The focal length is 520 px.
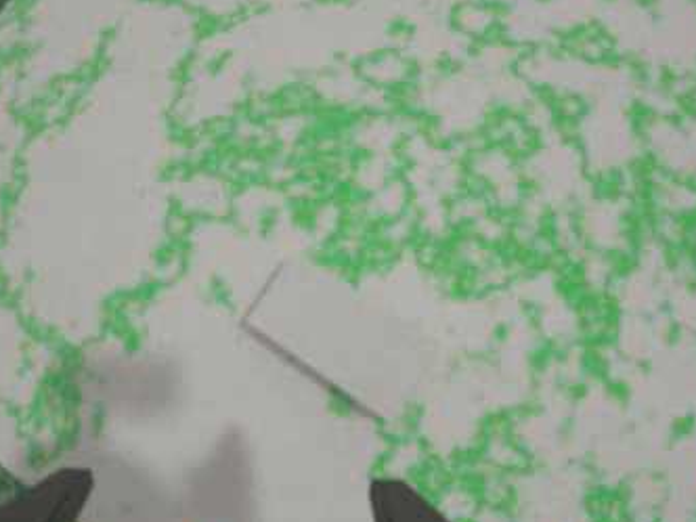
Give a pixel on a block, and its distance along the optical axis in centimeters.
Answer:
[344,336], 21.7 centimeters

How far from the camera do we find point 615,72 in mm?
251

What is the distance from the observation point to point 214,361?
0.811 ft

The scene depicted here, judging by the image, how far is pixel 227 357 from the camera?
0.25m

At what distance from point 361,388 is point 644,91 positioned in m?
0.22

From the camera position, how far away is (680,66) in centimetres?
24.5

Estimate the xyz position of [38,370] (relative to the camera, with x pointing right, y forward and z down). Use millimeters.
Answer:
(-184, 267, 62)

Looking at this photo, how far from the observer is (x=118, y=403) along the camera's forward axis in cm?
25.1

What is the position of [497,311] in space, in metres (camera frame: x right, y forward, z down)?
(0.068, 0.228, 0.022)

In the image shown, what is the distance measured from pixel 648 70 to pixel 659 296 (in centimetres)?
12.8

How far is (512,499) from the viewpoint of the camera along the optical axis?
20.2cm

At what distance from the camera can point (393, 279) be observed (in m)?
0.24

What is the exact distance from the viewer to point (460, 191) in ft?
0.81
